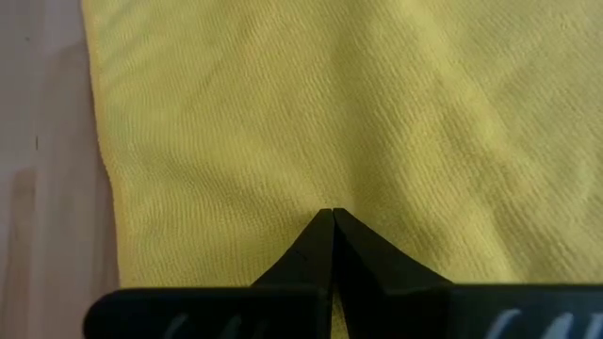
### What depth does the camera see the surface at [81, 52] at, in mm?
144 mm

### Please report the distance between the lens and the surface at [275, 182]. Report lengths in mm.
110 mm

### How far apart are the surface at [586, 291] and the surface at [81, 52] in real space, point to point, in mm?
190 mm

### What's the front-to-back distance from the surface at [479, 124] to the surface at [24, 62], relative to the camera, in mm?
49 mm

